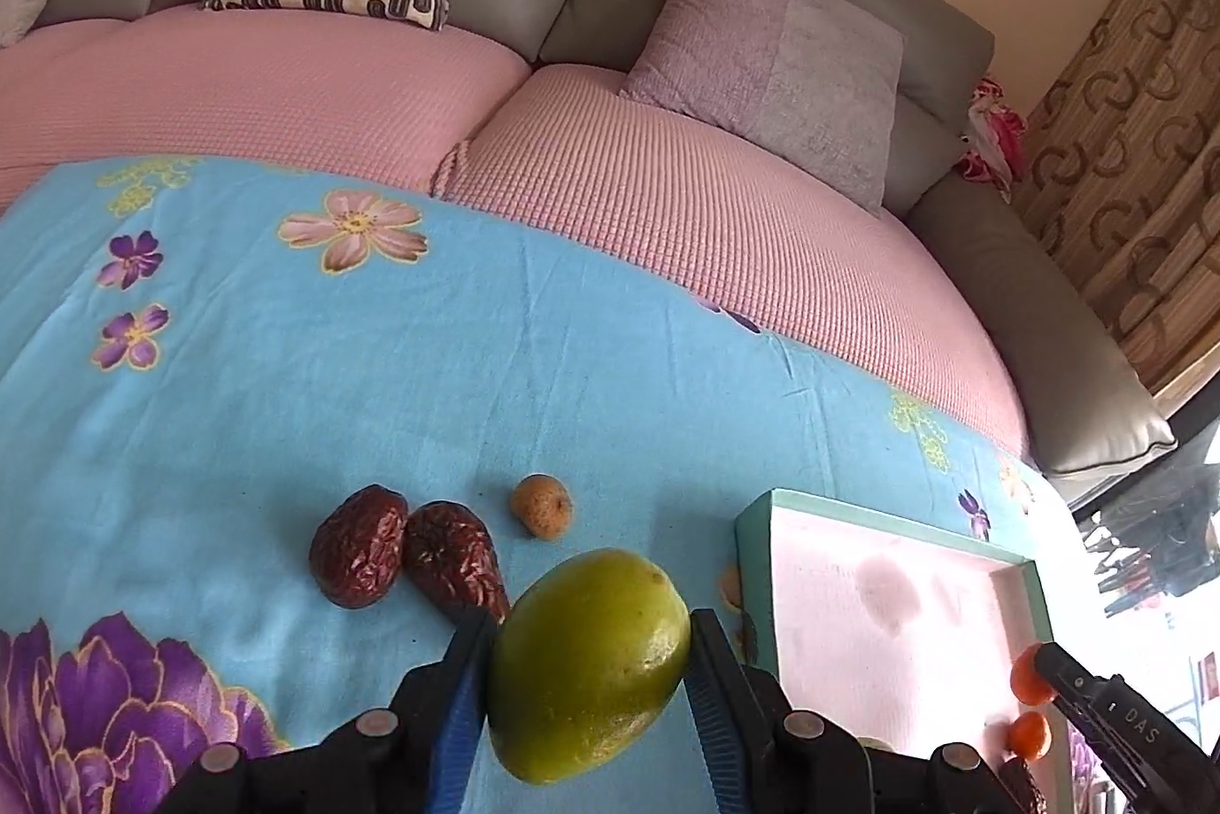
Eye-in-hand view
Find the true width of the small brown fruit at (542, 505). 2.7cm.
As seen in the photo, which lies farther from the camera: the small brown fruit at (542, 505) or the green fruit at (588, 665)? The small brown fruit.
